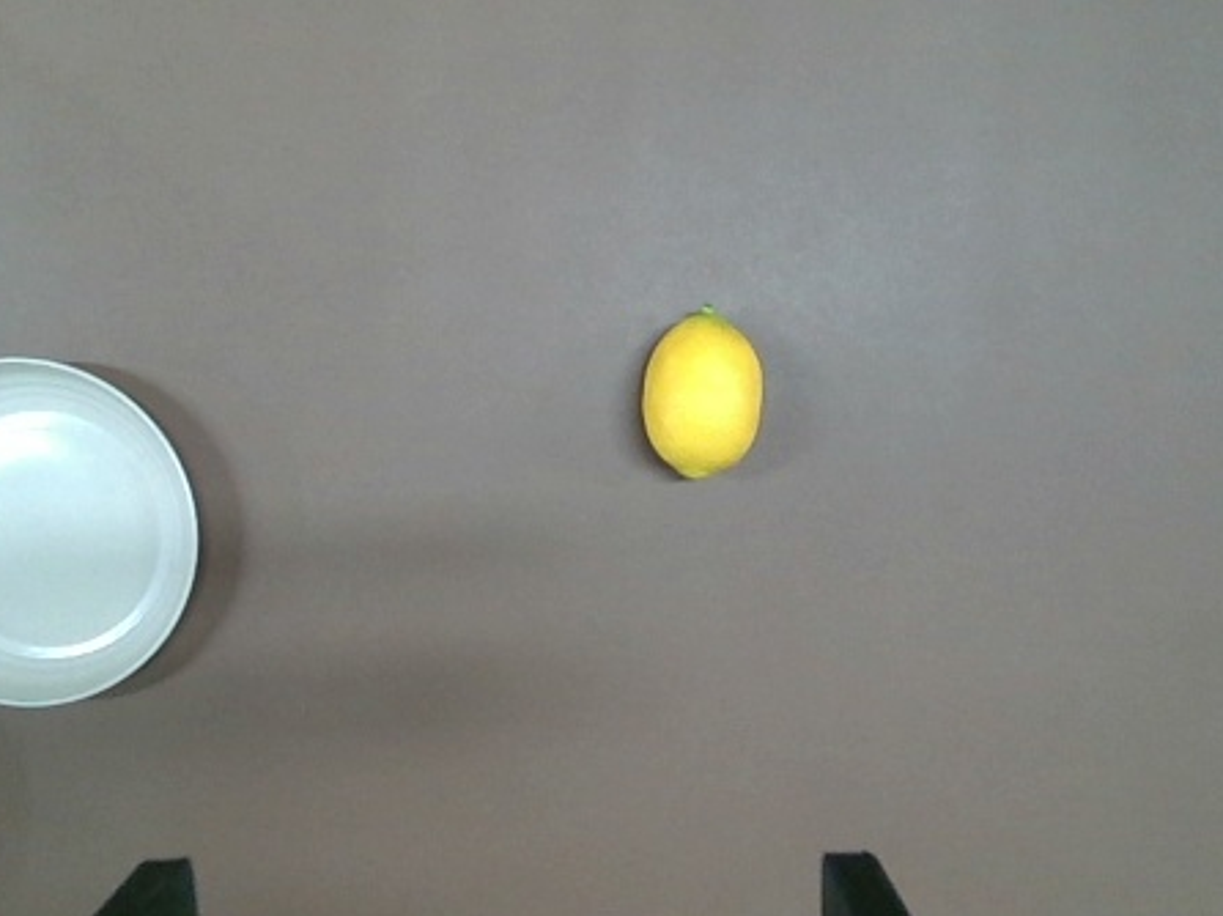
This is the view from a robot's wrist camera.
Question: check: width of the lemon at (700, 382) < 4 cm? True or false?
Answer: false

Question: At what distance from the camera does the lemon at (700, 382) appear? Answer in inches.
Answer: 21.9 in

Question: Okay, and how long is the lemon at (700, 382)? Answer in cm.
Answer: 9.0 cm

